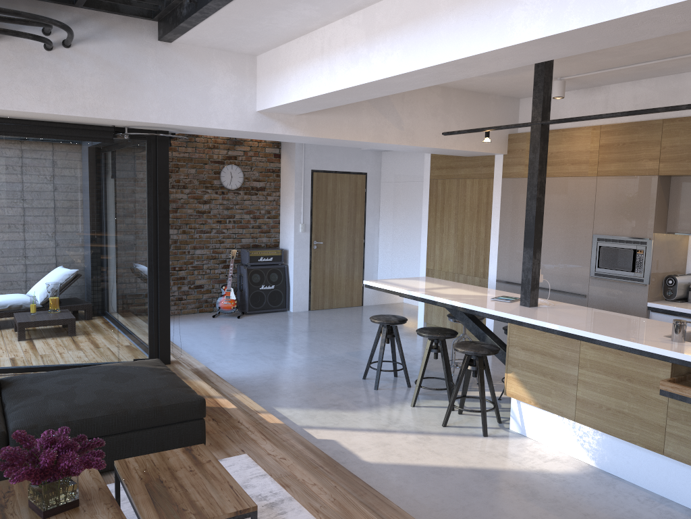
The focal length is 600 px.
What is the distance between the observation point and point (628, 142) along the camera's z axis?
5.44 m

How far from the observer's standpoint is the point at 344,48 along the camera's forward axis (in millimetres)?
3840

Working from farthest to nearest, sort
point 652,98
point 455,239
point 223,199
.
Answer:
point 223,199, point 455,239, point 652,98

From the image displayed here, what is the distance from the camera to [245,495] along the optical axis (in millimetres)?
2347

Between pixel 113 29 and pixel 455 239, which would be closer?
pixel 113 29

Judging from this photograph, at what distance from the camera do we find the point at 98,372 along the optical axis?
12.5 feet

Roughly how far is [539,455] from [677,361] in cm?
118

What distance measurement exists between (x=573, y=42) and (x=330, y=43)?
6.01 feet

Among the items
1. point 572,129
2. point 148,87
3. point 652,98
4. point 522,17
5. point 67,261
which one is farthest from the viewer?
point 572,129

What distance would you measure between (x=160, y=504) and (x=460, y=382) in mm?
2794

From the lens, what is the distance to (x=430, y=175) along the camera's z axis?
7743 mm

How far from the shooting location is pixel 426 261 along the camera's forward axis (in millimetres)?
7893

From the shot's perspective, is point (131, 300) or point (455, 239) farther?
point (455, 239)

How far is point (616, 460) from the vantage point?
151 inches

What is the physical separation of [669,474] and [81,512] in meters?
3.20

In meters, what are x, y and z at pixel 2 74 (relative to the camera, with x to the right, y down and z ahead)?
(-2.30, -1.30, 4.01)

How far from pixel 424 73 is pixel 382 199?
6247mm

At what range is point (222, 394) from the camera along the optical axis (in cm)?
488

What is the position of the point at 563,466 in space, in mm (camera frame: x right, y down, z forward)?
(1444, 1307, 3957)

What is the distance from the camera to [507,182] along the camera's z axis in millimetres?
6662

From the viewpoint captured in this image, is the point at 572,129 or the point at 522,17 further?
the point at 572,129

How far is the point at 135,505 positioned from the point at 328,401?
2921mm

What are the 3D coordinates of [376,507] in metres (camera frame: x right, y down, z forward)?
(0.16, 1.26, 3.17)
